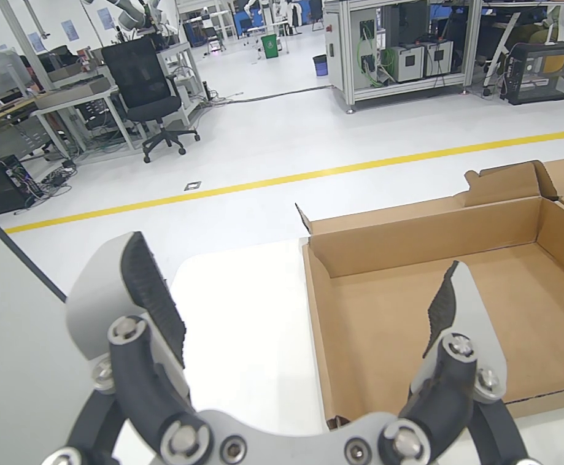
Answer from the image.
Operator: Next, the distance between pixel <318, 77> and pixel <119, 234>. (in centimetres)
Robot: 345.3cm
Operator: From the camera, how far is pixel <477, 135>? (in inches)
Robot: 84.5in
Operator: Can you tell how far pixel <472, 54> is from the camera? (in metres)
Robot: 2.799m
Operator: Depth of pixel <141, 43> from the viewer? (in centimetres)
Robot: 275.3cm
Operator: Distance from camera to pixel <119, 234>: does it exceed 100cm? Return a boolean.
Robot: true
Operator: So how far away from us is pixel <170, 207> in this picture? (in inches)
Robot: 85.1in
